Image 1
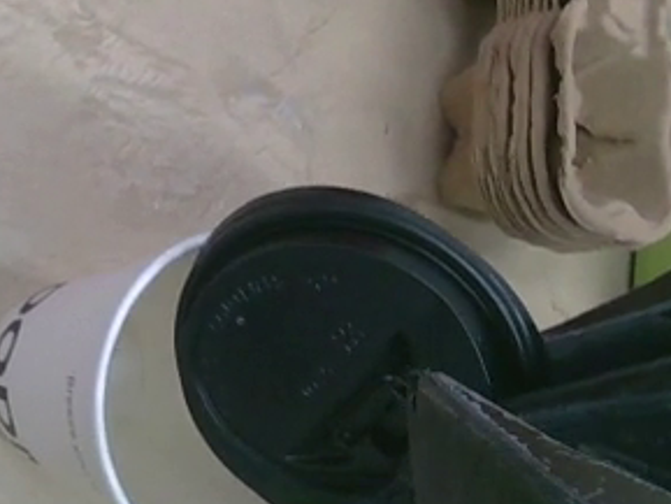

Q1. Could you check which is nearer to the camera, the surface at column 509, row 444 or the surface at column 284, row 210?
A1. surface at column 509, row 444

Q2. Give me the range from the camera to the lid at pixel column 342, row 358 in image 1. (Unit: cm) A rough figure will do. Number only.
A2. 22

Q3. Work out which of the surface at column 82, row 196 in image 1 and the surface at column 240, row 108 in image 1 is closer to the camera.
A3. surface at column 82, row 196 in image 1

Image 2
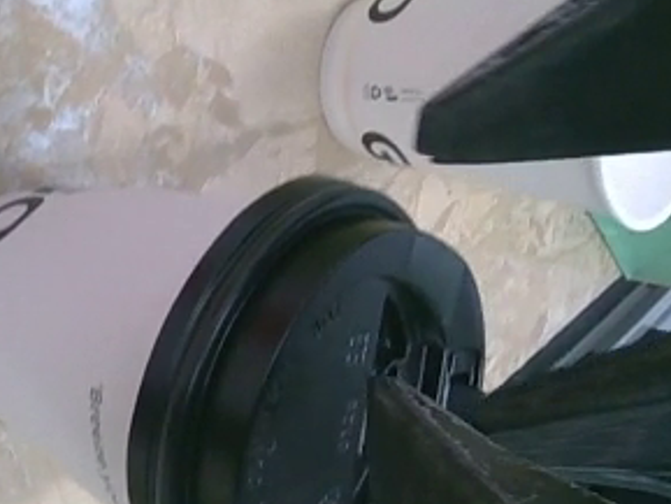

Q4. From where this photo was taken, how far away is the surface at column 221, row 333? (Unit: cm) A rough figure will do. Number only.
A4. 15

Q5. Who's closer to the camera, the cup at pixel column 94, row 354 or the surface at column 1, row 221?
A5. cup at pixel column 94, row 354

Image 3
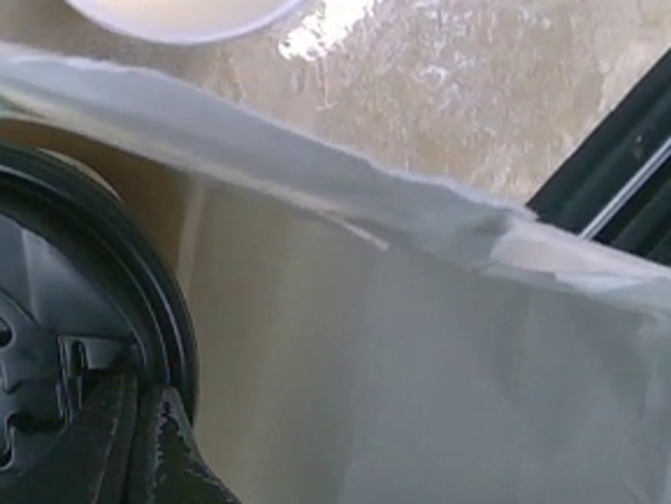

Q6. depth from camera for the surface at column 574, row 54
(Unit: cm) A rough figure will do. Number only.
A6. 38

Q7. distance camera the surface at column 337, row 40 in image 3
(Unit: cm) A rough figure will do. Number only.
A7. 34

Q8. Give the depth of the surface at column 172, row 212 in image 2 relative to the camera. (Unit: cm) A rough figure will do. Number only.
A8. 18

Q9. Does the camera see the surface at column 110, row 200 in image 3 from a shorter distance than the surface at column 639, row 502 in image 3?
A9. no

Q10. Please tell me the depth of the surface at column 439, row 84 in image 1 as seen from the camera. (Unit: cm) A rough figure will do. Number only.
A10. 47

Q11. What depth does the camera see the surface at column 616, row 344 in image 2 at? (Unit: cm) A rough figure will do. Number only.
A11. 59

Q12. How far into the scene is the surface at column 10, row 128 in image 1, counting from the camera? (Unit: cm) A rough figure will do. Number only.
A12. 31

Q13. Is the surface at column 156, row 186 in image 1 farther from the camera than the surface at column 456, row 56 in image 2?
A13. yes

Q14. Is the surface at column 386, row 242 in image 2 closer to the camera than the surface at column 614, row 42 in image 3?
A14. yes

